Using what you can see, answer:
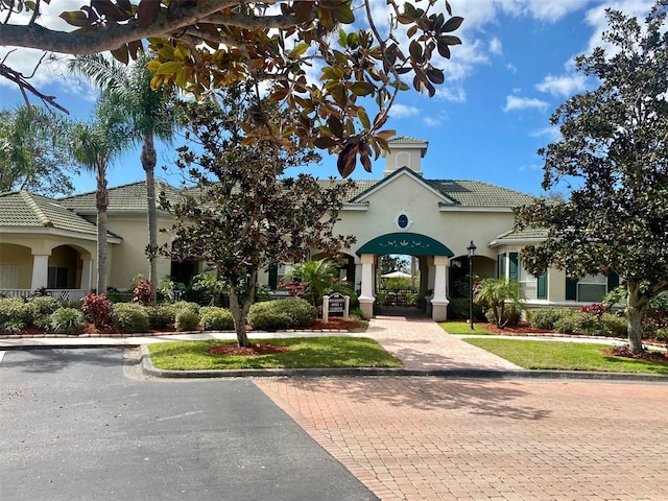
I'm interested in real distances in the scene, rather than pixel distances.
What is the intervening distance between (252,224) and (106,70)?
33.2 ft

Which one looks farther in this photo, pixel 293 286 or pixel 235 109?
pixel 293 286

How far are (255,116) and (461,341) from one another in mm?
12571

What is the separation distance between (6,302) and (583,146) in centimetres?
1780

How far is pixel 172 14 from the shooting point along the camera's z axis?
2.66 metres

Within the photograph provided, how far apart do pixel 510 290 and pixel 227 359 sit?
1170cm

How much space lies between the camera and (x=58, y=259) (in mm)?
22406

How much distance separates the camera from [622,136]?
1312 centimetres

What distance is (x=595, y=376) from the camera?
36.0ft

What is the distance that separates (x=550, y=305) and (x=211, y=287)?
14.3m

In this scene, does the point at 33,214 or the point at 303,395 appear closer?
the point at 303,395

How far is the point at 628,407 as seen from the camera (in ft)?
27.2

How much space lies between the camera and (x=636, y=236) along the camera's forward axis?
38.6ft

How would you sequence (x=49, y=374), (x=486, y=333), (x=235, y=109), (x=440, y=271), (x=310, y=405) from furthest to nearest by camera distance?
(x=440, y=271) > (x=486, y=333) > (x=235, y=109) > (x=49, y=374) > (x=310, y=405)

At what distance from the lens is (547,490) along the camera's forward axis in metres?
4.64

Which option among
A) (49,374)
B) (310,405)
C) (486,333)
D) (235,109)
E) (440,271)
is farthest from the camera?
(440,271)

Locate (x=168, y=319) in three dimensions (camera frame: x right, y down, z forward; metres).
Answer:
(-5.53, 2.32, 16.17)

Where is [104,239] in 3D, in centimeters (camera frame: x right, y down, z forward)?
(-861, -41, 1819)

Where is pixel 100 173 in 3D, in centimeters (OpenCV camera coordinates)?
(-886, -291, 1838)

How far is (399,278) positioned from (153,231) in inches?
1220

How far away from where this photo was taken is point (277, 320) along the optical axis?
16484 mm

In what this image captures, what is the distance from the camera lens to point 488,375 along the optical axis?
1067cm

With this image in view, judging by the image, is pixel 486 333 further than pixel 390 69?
Yes
